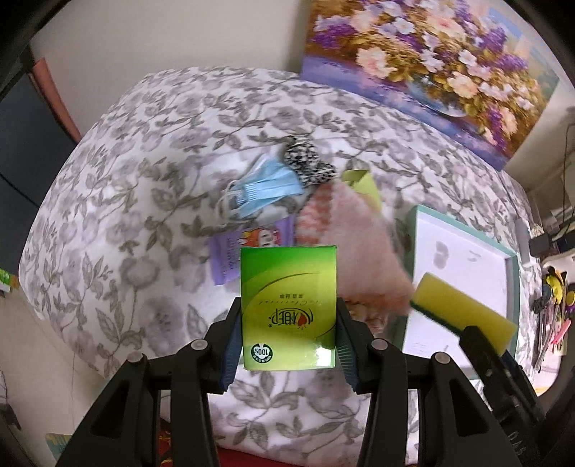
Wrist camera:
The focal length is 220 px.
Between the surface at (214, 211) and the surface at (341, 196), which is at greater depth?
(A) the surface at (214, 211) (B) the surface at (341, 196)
A
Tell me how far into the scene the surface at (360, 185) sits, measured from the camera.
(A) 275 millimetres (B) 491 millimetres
A
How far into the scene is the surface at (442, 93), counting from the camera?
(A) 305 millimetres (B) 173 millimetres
A
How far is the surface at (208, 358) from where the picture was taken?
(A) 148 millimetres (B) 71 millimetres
B
